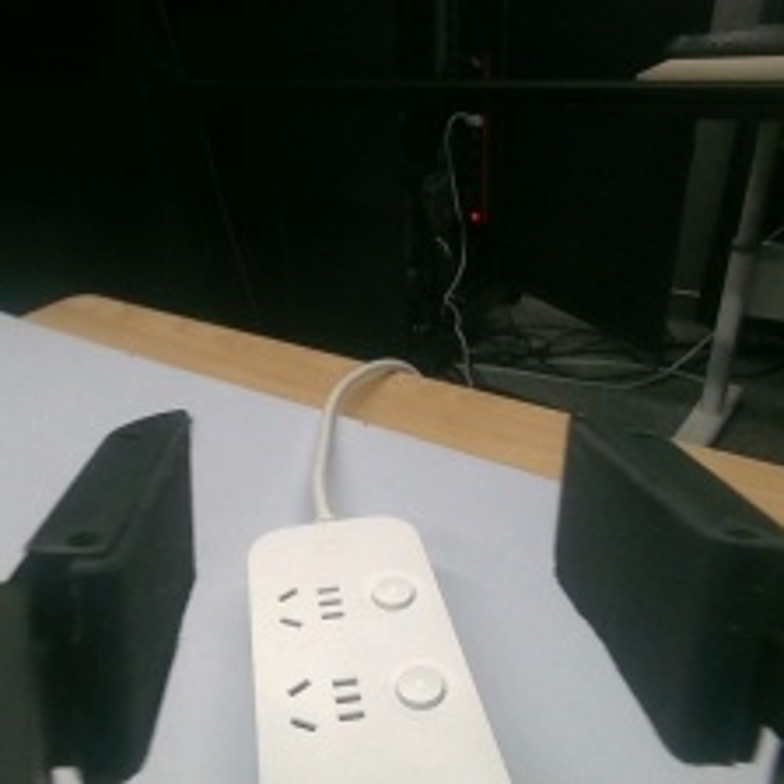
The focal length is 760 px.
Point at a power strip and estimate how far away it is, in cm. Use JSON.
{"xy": [383, 761], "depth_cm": 21.0}
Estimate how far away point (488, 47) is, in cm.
196.2
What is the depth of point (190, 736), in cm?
25.9
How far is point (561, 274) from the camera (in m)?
2.005
